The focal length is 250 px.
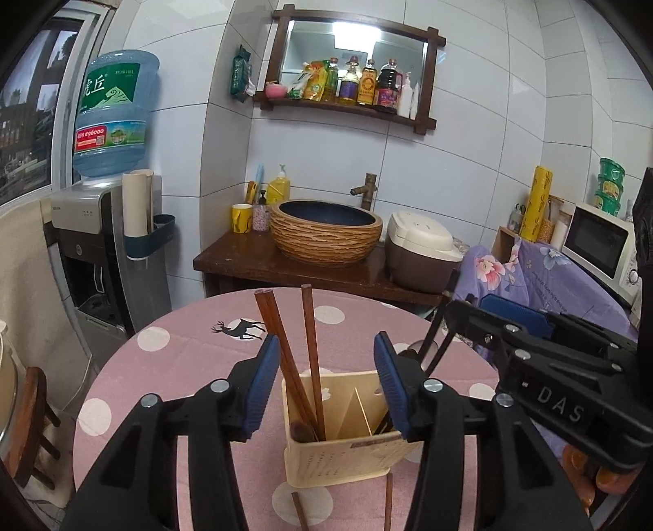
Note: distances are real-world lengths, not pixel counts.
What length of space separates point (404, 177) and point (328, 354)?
0.867m

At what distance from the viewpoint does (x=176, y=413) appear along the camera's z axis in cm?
6.5

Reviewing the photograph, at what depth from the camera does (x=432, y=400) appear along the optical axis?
2.72 inches

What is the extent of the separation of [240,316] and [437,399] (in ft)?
1.604

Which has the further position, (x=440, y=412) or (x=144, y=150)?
(x=144, y=150)

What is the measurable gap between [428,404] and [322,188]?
1060mm

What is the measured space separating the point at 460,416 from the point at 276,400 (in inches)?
13.21

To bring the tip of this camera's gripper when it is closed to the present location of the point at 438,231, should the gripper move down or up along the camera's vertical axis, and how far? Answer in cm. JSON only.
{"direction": "up", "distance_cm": 15.5}

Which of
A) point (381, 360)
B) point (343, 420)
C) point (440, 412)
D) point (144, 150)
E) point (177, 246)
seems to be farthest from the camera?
point (177, 246)

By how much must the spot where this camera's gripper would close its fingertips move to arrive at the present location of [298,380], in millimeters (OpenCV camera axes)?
(-24, 56, 70)

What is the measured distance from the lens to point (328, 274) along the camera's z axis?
2.410 feet

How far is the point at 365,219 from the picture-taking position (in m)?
0.908

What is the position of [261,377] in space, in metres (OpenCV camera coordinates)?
(-0.025, 0.040, 0.089)

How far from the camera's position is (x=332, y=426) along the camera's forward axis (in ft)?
0.790

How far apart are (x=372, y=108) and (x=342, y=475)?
41.51 inches

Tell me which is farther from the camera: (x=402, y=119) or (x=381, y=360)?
(x=402, y=119)

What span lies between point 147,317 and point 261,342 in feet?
1.823

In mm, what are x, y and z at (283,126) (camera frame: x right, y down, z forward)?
(-186, -629, 925)

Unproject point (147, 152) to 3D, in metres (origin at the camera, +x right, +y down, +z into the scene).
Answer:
(-0.597, -0.405, 0.600)

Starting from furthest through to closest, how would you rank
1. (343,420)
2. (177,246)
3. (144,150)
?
(177,246) > (144,150) > (343,420)

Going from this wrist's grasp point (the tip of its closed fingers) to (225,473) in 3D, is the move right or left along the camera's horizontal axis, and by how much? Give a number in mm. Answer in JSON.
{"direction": "left", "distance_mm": 25}

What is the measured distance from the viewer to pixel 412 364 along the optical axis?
0.090 meters

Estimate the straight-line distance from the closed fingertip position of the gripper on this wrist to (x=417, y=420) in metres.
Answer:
0.072

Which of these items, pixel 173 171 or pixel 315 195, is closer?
pixel 173 171

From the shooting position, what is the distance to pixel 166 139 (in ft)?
1.930

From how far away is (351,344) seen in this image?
48.1 centimetres

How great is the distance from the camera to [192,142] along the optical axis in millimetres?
600
